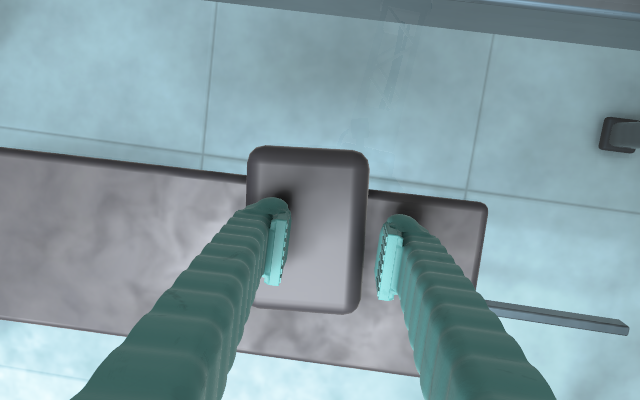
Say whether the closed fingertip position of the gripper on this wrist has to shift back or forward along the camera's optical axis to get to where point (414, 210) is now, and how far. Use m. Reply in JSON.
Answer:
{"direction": "forward", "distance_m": 0.027}

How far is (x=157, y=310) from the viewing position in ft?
0.440

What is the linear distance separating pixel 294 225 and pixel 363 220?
0.044 meters

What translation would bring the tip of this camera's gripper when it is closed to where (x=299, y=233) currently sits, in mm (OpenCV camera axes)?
(-21, -7, 11)

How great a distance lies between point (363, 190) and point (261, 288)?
0.092 m

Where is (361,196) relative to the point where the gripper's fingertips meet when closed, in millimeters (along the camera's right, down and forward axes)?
(18, -31, 8)

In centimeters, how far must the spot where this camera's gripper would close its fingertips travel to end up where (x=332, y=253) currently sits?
1.2

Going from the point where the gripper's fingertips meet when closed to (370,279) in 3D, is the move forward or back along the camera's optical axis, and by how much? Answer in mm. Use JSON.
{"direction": "forward", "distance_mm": 36}

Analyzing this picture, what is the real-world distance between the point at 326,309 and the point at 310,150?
0.104m

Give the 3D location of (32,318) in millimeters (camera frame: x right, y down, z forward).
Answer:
(-212, 87, 362)

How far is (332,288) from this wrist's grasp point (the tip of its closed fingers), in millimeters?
32

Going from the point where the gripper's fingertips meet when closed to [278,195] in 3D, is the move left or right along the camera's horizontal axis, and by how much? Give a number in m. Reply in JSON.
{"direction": "left", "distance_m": 0.034}

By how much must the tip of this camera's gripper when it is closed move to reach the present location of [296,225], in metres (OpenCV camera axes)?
(-0.023, -0.012, 0.010)

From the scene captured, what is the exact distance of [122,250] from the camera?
0.349 metres

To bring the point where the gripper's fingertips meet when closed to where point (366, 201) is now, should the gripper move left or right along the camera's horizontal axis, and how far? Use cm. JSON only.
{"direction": "right", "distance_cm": 2.2}

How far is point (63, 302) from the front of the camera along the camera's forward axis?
1.175 feet

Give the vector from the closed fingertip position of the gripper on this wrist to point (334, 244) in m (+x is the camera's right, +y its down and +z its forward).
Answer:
(0.001, 0.000, 0.010)

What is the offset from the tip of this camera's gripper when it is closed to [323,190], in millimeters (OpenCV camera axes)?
(-6, -35, 6)

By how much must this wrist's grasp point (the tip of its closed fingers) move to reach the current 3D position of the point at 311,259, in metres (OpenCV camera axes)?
(-0.014, 0.010, 0.013)

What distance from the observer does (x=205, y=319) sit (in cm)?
13.2
